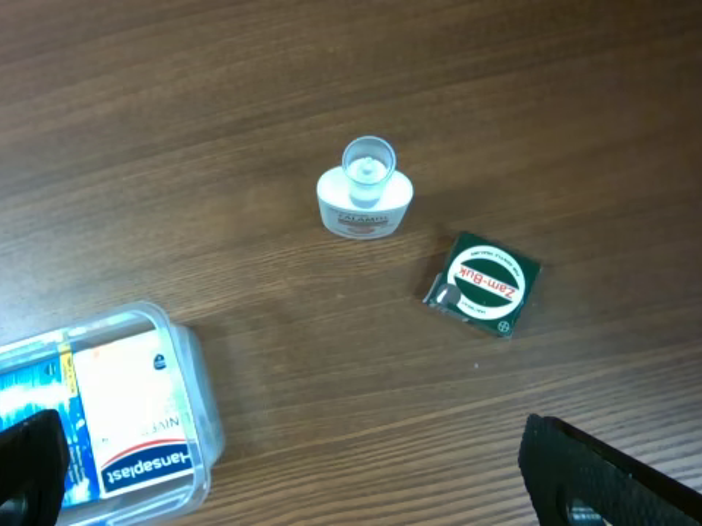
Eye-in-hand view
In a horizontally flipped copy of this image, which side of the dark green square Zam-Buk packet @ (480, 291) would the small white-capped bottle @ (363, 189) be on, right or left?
right
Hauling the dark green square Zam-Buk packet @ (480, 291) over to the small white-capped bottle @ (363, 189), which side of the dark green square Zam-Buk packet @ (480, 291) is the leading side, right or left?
left
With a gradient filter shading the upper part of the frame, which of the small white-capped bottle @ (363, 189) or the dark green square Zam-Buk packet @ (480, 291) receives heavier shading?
the small white-capped bottle
